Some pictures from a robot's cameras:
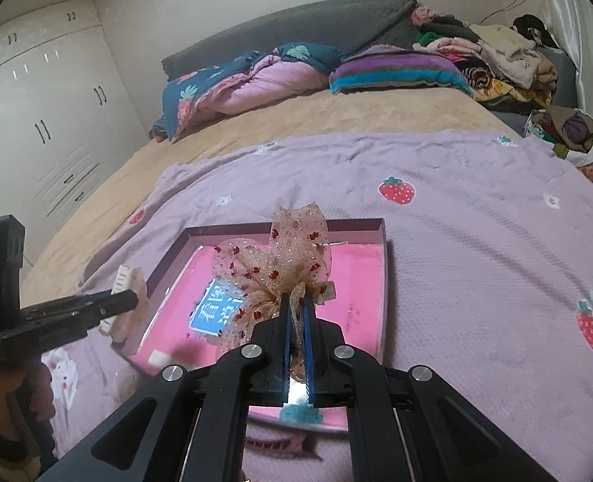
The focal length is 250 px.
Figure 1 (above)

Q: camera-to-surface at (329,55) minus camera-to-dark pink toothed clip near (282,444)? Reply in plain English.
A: Around 82.4 cm deeper.
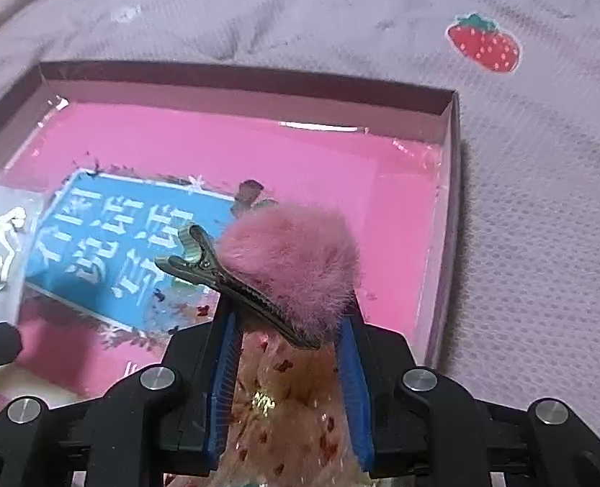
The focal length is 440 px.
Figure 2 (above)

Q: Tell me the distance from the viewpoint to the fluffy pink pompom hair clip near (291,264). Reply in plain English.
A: About 10.4 cm.
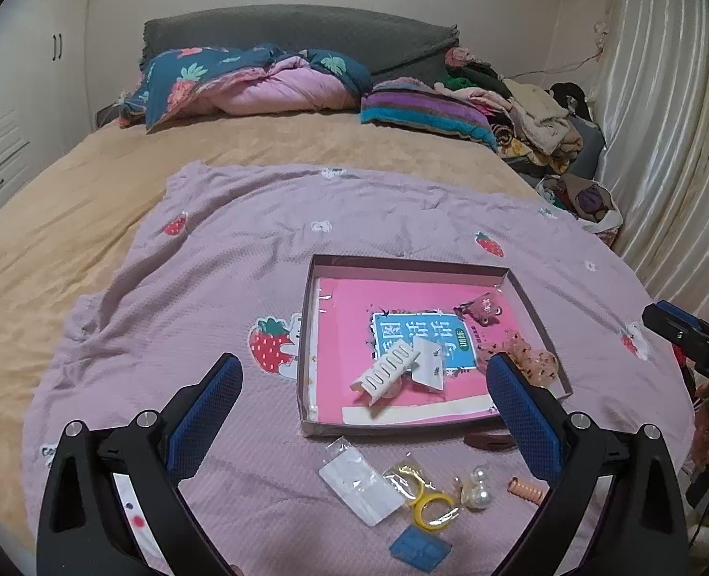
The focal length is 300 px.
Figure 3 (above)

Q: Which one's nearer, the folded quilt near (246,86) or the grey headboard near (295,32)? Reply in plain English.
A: The folded quilt sits closer.
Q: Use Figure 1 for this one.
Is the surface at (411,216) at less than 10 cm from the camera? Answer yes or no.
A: No.
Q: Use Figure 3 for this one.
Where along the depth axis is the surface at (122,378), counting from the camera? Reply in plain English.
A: 25.0 cm or so.
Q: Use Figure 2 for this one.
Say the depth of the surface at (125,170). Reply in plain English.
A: I'd estimate 24.9 cm.
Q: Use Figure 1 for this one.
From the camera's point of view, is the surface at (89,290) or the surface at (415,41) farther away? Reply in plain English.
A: The surface at (415,41), by depth.
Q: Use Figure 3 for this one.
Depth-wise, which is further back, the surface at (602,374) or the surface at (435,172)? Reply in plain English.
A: The surface at (435,172) is further.
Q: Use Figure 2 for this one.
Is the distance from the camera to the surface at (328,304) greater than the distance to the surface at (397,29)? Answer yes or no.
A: No.
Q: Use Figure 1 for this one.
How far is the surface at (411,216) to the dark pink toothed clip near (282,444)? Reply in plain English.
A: It comes to 29.9 cm.
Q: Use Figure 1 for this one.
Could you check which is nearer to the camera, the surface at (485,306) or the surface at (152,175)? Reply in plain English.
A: Should be the surface at (485,306).
